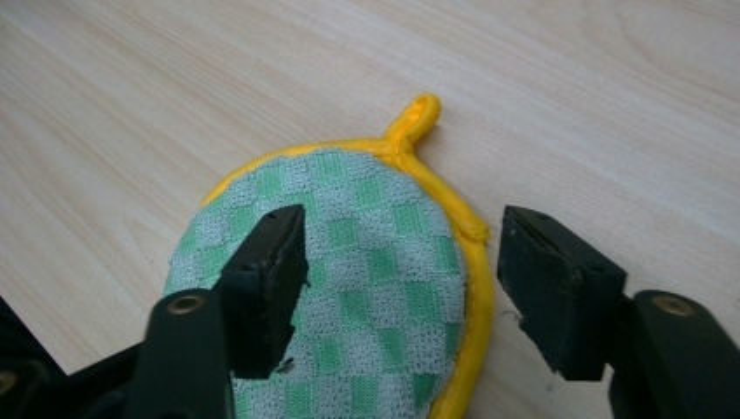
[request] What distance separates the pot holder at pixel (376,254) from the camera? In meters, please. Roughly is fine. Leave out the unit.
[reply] 0.12
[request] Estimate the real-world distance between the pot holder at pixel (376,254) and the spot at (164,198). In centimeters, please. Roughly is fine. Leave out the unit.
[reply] 11
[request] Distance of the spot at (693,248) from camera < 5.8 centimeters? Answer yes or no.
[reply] No
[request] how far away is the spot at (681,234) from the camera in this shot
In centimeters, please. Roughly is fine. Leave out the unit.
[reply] 13
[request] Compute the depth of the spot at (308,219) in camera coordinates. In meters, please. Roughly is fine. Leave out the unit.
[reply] 0.12
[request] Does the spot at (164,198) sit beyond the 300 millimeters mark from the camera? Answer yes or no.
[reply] No
